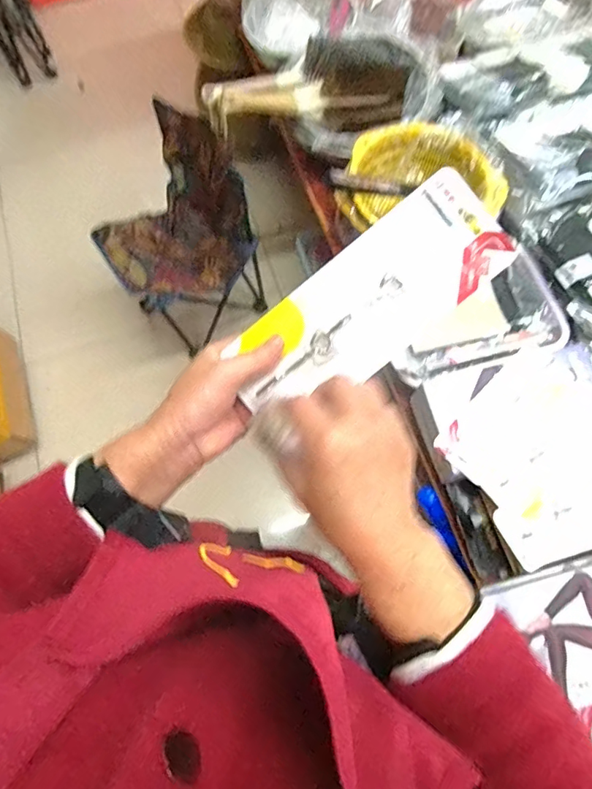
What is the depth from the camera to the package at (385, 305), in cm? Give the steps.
Edges: (244, 406), (485, 209)
Physical size across the line of sight ≈ 24.6 cm
Apparent size = √((485 - 244)² + (406 - 209)²) = 311 px
Focal length ≈ 490 px
Distance = focal length · physical size / apparent size = 490 · 24.6 / 311 = 38.8 cm
